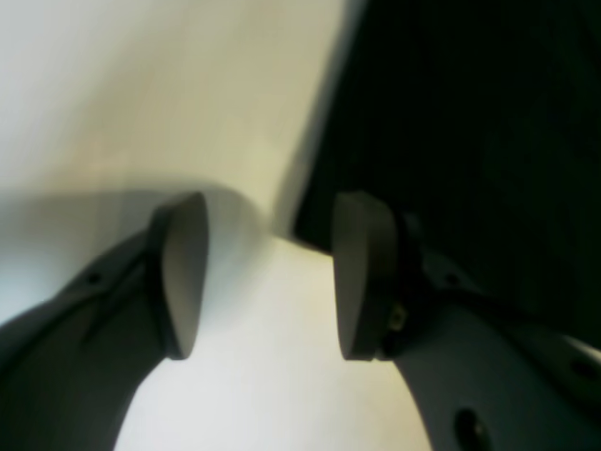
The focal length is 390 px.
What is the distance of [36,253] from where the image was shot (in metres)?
0.092

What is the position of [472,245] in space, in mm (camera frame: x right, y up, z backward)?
(68, -8, -158)

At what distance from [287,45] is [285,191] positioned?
0.154ft

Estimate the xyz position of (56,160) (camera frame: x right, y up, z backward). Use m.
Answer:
(-0.061, 0.016, -0.095)

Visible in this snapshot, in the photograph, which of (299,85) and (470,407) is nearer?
(470,407)

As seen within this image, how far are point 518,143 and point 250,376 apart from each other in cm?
14.8

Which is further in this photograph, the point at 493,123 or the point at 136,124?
the point at 493,123

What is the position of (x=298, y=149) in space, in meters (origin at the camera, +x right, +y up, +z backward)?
(-0.001, 0.024, -0.125)

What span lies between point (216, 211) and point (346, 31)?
0.255ft

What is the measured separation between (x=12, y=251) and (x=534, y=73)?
20.9 centimetres

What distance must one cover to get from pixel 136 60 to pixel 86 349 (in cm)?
7.7

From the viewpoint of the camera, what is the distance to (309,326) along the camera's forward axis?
12.3 cm

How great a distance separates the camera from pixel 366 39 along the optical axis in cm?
14.0

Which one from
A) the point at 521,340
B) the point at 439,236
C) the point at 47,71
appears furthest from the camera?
the point at 439,236

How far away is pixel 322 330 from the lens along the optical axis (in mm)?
125

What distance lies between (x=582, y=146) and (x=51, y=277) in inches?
8.89

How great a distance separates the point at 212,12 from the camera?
0.116 m

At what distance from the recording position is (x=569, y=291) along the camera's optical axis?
7.23 inches

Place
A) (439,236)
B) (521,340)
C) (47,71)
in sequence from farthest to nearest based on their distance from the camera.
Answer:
(439,236), (47,71), (521,340)

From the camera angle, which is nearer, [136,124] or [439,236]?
[136,124]

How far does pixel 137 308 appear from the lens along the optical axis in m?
0.079

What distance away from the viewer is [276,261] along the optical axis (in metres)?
0.119

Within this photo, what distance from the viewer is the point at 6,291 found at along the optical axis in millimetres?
88
